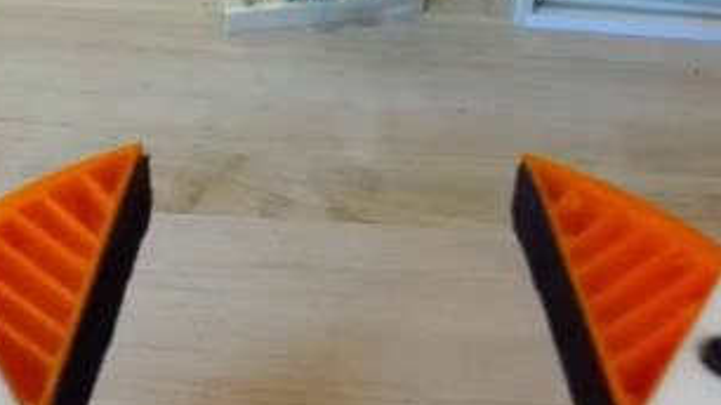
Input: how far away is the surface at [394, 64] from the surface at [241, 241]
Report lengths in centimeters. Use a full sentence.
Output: The Euclidean distance from the surface at [241, 241] to the surface at [394, 64] measures 16.2 cm.
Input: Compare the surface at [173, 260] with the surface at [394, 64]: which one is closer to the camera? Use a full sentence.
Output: The nearer to the camera, of the surface at [173, 260] and the surface at [394, 64], is the surface at [173, 260].
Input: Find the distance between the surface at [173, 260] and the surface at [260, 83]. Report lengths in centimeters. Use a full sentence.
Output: The distance from the surface at [173, 260] to the surface at [260, 83] is 13.7 cm.
